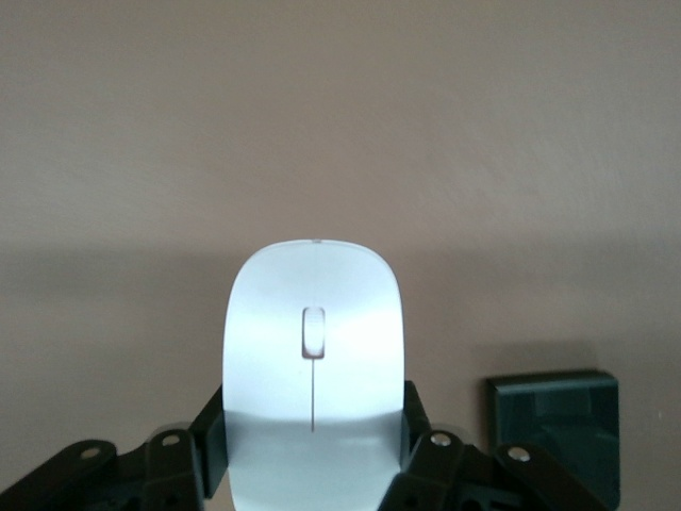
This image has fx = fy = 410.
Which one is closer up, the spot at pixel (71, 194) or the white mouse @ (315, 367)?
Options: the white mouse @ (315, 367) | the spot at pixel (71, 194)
the white mouse @ (315, 367)
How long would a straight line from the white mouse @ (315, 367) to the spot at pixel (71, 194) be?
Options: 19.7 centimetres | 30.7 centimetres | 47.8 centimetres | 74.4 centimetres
19.7 centimetres
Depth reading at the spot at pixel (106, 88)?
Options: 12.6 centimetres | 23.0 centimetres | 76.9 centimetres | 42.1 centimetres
23.0 centimetres
